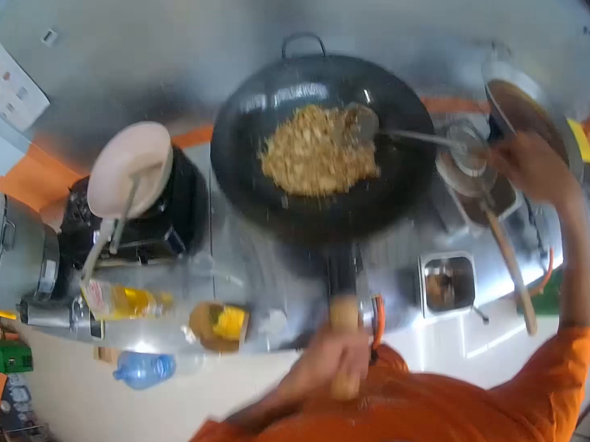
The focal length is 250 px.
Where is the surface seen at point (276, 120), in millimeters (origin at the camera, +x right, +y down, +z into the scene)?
(-37, -214, 494)

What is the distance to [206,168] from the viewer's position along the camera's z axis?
0.736 meters

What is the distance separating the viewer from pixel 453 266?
1.969 ft

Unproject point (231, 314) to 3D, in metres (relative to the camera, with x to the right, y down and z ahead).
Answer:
(-0.163, 0.244, 0.602)

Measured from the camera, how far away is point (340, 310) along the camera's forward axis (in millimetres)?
295

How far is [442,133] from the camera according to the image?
0.569 metres

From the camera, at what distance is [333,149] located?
0.490 m

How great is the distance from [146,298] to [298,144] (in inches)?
22.62

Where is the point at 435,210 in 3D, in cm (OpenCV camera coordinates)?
(40.4, -3.2, 63.1)

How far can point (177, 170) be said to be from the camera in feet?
2.284

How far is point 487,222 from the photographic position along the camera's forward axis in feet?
1.608

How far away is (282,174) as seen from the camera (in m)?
0.478

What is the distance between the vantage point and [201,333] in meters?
0.525

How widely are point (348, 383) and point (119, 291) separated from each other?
579 mm
